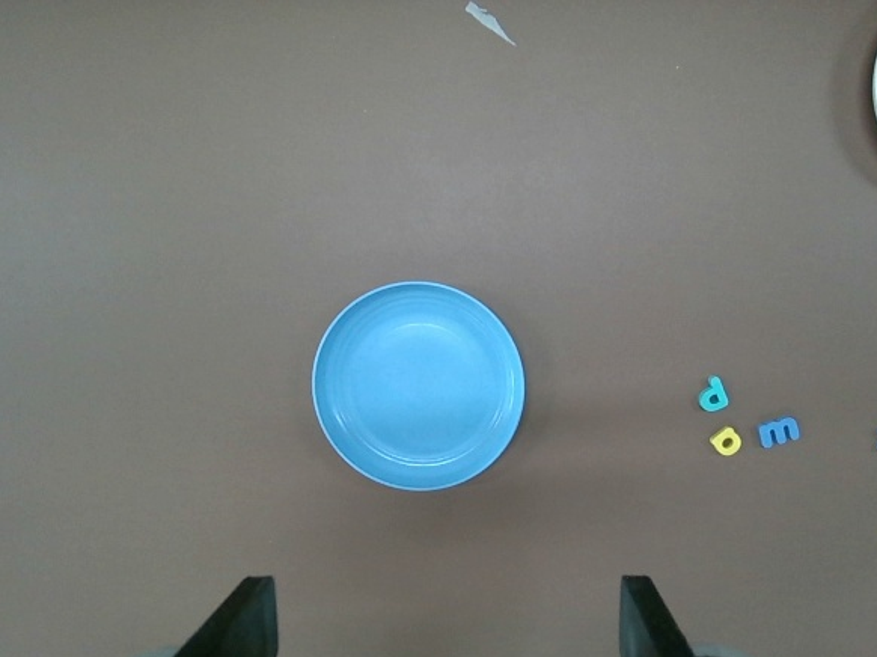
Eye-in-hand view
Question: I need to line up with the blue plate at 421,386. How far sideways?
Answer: The lateral shift required before the jaws line up with the blue plate at 421,386 is 5.3 centimeters to the left.

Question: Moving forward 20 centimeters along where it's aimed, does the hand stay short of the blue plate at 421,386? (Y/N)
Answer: Y.

